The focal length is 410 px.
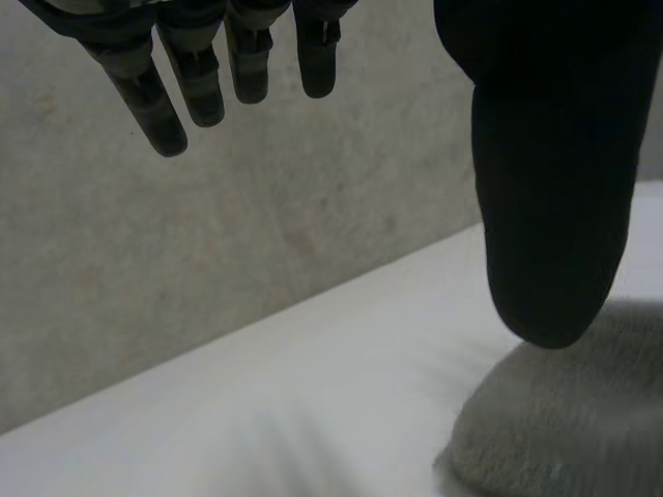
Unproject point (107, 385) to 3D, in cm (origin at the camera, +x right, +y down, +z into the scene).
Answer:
(-33.9, 20.2, 60.7)

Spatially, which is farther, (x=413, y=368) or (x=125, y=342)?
(x=125, y=342)

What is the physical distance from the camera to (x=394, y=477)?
26.3 cm

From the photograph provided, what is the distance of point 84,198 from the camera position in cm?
56.6

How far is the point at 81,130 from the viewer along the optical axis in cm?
55.4

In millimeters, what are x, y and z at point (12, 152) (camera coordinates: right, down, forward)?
(-421, -131, 531)

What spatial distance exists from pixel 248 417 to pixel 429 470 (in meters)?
0.20

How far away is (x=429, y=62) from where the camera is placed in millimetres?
721

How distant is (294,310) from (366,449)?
12.71 inches

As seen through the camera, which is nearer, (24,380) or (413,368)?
(413,368)

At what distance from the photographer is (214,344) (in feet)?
2.05

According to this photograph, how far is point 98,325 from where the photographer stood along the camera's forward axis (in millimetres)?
594

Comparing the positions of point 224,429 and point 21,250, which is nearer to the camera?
point 224,429

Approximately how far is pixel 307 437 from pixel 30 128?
0.53 meters

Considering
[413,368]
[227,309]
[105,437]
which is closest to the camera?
[413,368]

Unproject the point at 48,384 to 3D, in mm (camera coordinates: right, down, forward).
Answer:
(-410, 192, 581)

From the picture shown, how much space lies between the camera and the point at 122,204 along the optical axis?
1.915ft

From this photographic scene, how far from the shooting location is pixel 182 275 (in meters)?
0.62

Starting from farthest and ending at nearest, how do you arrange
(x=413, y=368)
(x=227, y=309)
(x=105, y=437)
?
(x=227, y=309) → (x=105, y=437) → (x=413, y=368)

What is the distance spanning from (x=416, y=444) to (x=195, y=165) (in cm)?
50.0

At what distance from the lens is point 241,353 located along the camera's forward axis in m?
0.55

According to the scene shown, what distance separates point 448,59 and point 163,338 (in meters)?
0.68

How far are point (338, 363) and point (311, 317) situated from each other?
0.14 meters
